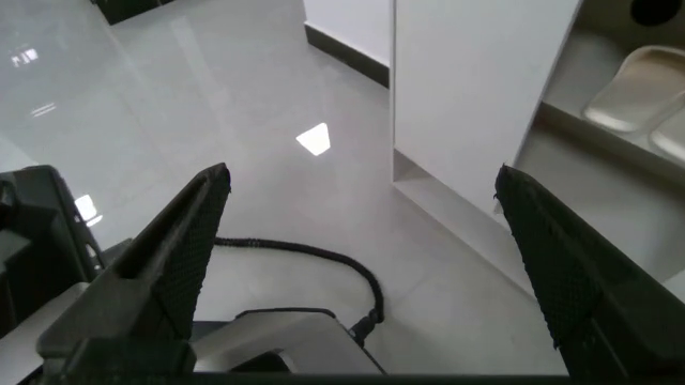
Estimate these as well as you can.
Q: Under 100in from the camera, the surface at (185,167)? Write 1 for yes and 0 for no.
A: 1
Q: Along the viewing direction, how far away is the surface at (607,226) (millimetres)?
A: 607mm
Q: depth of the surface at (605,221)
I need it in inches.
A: 24.1in
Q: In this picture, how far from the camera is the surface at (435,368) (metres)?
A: 0.650m
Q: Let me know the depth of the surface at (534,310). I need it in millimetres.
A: 675mm
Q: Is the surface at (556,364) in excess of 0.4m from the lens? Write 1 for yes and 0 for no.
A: 1
